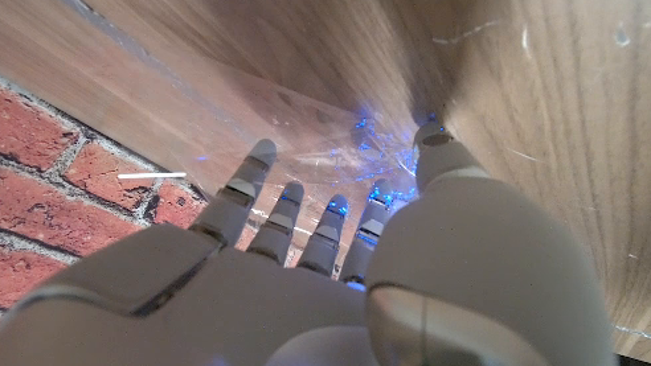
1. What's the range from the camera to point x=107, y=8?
15.8 centimetres.
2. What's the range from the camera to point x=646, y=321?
27.9 centimetres.
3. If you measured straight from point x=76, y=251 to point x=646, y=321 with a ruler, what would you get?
64.3 centimetres.
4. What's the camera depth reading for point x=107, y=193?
39.7 centimetres.
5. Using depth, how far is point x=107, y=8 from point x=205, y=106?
7.1 centimetres.
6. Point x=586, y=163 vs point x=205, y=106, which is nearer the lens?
Point x=586, y=163.
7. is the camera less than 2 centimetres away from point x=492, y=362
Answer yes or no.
No.
